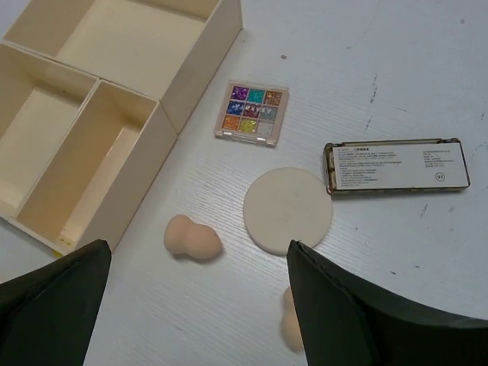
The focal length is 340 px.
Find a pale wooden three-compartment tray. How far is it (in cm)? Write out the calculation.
Location: (195, 69)
Edges: (1, 41), (174, 141)
Size in pixels = √((174 - 1)² + (141 - 41)²) = 200 px
Physical size ≈ 23.0 cm
Distance = focal length × physical size / size in pixels = 340 × 23.0 / 200 = 39.1 cm
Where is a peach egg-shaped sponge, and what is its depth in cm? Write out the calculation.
Location: (191, 239)
Edges: (165, 229), (220, 254)
Size in pixels = √((220 - 165)² + (254 - 229)²) = 60 px
Physical size ≈ 5.8 cm
Distance = focal length × physical size / size in pixels = 340 × 5.8 / 60 = 32.9 cm
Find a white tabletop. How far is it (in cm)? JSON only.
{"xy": [419, 52], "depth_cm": 36.7}
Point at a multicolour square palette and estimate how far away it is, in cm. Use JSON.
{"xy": [249, 113], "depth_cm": 37.7}
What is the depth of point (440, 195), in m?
0.322
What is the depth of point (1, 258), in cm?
38.6
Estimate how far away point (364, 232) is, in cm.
32.5
